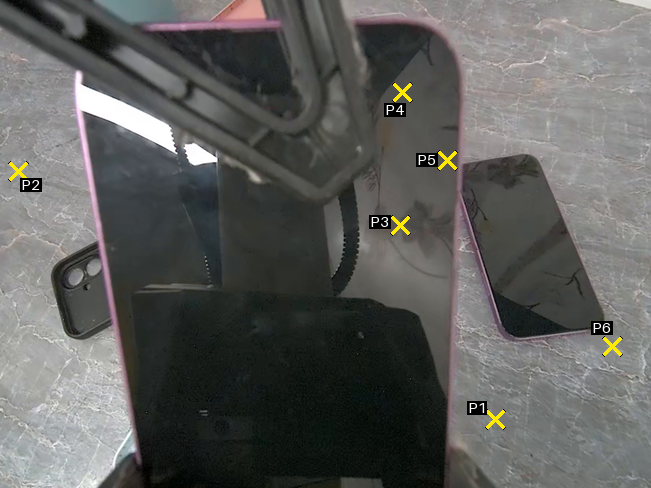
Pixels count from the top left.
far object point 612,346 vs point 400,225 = point 612,346
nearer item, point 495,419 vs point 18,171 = point 495,419
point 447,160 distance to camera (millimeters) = 83
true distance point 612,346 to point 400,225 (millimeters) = 287
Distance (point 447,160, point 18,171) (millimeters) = 479
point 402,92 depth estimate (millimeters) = 79
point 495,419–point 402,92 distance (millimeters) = 257
